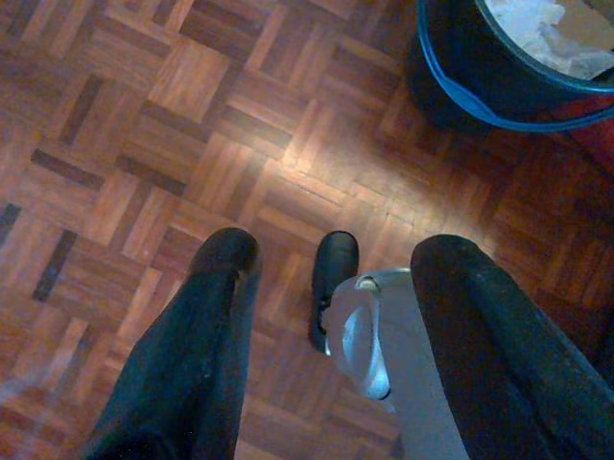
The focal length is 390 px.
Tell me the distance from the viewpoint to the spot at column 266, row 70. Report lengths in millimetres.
644 millimetres
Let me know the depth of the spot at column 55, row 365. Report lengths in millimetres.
631 millimetres
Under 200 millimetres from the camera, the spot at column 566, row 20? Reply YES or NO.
NO
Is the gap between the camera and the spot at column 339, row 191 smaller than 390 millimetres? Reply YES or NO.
NO
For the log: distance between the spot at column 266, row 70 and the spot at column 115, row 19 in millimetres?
251 millimetres
